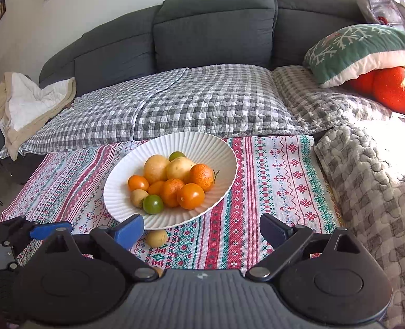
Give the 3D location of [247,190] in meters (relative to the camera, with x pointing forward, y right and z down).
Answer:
(0.279, 0.065, 0.038)

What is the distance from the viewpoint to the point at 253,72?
629 millimetres

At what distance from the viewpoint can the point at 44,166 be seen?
1.582 ft

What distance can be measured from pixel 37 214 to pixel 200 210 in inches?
15.32

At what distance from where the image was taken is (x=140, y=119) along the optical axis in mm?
452

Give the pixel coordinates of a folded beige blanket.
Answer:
(28,105)

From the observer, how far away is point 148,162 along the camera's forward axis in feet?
0.972

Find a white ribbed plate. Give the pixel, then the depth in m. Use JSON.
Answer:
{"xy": [203, 147], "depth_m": 0.338}

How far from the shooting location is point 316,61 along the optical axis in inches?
15.09

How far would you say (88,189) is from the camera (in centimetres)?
34.7

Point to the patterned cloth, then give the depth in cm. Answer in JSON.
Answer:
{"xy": [276, 181], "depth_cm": 27.9}

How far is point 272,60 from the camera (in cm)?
70.9

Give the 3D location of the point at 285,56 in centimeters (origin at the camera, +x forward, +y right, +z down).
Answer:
(66.6, 34.4, -45.3)

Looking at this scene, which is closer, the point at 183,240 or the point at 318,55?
the point at 183,240

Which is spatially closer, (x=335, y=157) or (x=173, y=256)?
(x=173, y=256)

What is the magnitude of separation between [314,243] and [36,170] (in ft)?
2.410

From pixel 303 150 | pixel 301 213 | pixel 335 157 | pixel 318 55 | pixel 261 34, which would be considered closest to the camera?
pixel 301 213

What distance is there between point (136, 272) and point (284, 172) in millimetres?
281

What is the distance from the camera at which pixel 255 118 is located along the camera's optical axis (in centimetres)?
36.3

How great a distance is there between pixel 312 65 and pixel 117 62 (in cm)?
91.9
